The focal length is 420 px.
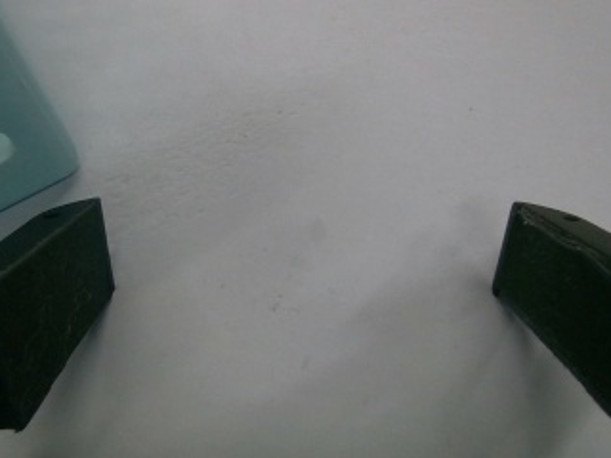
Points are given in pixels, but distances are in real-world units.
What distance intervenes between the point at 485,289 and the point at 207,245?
6.9 cm

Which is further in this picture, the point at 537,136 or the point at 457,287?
the point at 537,136

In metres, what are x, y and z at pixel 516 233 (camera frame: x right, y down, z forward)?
(0.042, 0.001, 0.085)

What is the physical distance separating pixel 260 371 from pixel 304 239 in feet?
0.109

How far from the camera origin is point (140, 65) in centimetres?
12.5

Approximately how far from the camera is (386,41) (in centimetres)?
13.9

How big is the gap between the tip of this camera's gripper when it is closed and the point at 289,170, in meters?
0.019

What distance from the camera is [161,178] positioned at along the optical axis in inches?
4.26

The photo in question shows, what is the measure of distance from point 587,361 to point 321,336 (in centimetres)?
4.8

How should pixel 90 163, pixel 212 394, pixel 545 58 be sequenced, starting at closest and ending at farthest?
1. pixel 212 394
2. pixel 90 163
3. pixel 545 58

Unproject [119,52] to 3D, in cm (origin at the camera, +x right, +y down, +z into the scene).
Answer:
(-5.9, -5.6, 12.7)

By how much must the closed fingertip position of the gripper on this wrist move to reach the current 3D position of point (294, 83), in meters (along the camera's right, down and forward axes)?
(-0.005, -0.047, 0.015)

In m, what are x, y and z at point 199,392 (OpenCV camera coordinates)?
(-0.023, 0.035, 0.086)

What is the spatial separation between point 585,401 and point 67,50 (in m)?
0.168

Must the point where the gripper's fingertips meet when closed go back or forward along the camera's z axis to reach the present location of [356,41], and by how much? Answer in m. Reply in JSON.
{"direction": "forward", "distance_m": 0.026}

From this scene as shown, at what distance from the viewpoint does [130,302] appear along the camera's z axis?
0.306 ft

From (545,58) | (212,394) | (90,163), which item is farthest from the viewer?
(545,58)

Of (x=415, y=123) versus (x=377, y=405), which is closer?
(x=377, y=405)

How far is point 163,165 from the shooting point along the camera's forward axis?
0.110m

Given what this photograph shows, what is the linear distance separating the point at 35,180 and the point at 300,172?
67mm

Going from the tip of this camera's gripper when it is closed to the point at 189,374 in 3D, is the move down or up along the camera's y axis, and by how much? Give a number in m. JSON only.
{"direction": "down", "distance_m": 0.029}

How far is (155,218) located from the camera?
10.3 centimetres

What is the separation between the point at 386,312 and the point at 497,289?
27 millimetres

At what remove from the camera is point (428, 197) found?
113mm

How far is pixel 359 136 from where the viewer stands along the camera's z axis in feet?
0.395

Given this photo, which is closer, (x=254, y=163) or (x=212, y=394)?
(x=212, y=394)

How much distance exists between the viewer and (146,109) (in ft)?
0.387
